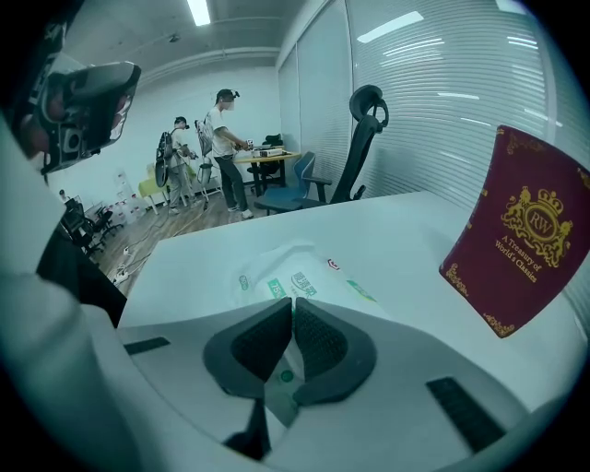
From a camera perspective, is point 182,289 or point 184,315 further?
point 182,289

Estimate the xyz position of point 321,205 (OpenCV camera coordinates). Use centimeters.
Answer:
(19.5, -20.6, 104.0)

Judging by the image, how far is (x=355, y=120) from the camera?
31.24 inches

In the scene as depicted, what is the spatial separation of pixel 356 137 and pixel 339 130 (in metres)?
0.838

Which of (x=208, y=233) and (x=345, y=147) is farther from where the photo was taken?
(x=345, y=147)

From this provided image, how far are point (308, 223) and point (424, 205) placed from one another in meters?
0.417

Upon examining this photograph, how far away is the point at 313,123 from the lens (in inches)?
52.38

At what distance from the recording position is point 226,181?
181.0 cm

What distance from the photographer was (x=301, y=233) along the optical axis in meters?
0.262

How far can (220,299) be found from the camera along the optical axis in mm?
156

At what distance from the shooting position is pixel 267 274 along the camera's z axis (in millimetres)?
141

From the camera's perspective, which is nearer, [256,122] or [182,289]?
[182,289]

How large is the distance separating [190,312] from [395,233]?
371mm

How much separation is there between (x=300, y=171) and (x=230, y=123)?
2.453m

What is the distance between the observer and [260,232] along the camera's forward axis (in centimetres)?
26.8

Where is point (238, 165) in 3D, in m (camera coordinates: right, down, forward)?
(-1.294, -1.512, 2.873)

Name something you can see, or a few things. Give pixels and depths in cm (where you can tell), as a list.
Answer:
- pack [277, 273]: 14.2 cm
- book [523, 241]

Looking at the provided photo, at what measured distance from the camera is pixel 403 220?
0.291 meters
